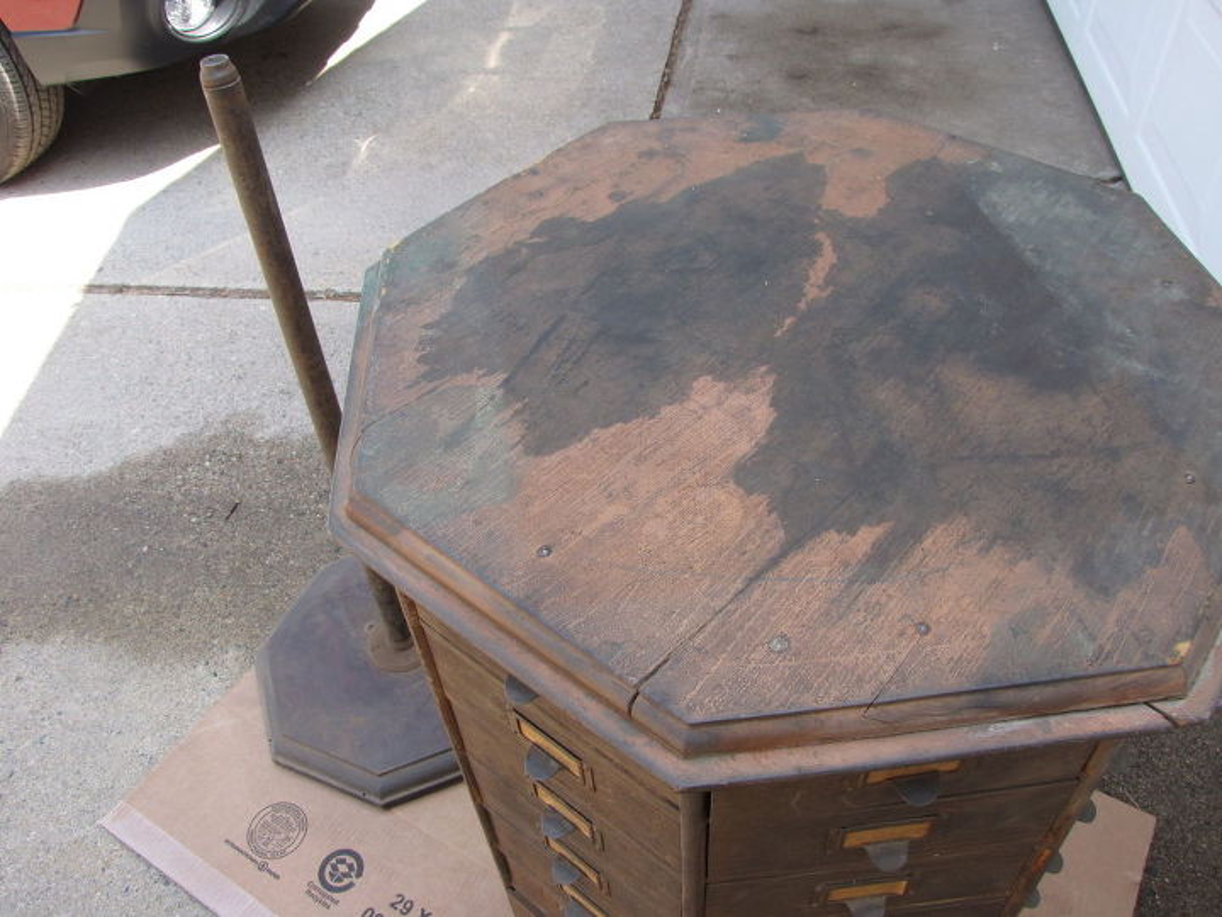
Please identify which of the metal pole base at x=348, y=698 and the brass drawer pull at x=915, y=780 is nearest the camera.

brass drawer pull

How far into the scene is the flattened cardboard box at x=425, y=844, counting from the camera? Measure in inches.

57

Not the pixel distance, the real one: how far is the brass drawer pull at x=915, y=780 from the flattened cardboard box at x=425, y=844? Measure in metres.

0.68

